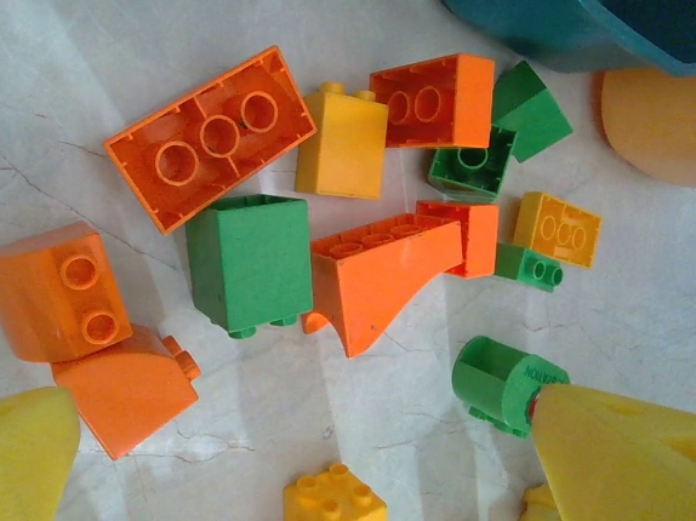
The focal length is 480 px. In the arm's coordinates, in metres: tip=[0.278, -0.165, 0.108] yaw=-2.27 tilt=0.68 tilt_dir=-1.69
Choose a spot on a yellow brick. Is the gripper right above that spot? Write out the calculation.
Yellow brick: pixel (341, 158)
Going straight down, the gripper lands at: (160, 311)
Gap right in the image ~ 0.065 m
Gap up in the image ~ 0.053 m
Image right, in the arm's axes = (cos(yaw), sin(yaw)) = (cos(-2.27), sin(-2.27)) = (-0.644, -0.765)
Image up, in the arm's axes = (-sin(yaw), cos(yaw)) = (0.765, -0.644)
Move = gap right * image right + gap up * image up = 0.065 * (-0.644, -0.765) + 0.053 * (0.765, -0.644) = (-0.001, -0.084) m
Target = tip + move = (0.278, -0.165) + (-0.001, -0.084) = (0.277, -0.249) m
Distance to move = sqrt((-0.001)**2 + (-0.084)**2) = 0.084 m
Lined up (within 0.02 m)? 0.084 >= 0.02, so no
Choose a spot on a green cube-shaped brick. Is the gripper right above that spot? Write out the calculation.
Green cube-shaped brick: pixel (250, 241)
Going straight down, the gripper lands at: (160, 311)
Gap right in the image ~ 0.019 m
Gap up in the image ~ 0.026 m
Image right, in the arm's axes = (cos(yaw), sin(yaw)) = (cos(-2.27), sin(-2.27)) = (-0.644, -0.765)
Image up, in the arm's axes = (-sin(yaw), cos(yaw)) = (0.765, -0.644)
Move = gap right * image right + gap up * image up = 0.019 * (-0.644, -0.765) + 0.026 * (0.765, -0.644) = (0.008, -0.031) m
Target = tip + move = (0.278, -0.165) + (0.008, -0.031) = (0.286, -0.196) m
Distance to move = sqrt(0.008**2 + (-0.031)**2) = 0.032 m
Lined up (within 0.02 m)? 0.032 >= 0.02, so no
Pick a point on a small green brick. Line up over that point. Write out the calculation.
Small green brick: pixel (522, 265)
Going straight down, the gripper lands at: (160, 311)
Gap right in the image ~ 0.149 m
Gap up in the image ~ 0.006 m
Image right, in the arm's axes = (cos(yaw), sin(yaw)) = (cos(-2.27), sin(-2.27)) = (-0.644, -0.765)
Image up, in the arm's axes = (-sin(yaw), cos(yaw)) = (0.765, -0.644)
Move = gap right * image right + gap up * image up = 0.149 * (-0.644, -0.765) + 0.006 * (0.765, -0.644) = (-0.091, -0.118) m
Target = tip + move = (0.278, -0.165) + (-0.091, -0.118) = (0.187, -0.283) m
Distance to move = sqrt((-0.091)**2 + (-0.118)**2) = 0.149 m
Lined up before moving (within 0.02 m)? 0.149 >= 0.02, so no
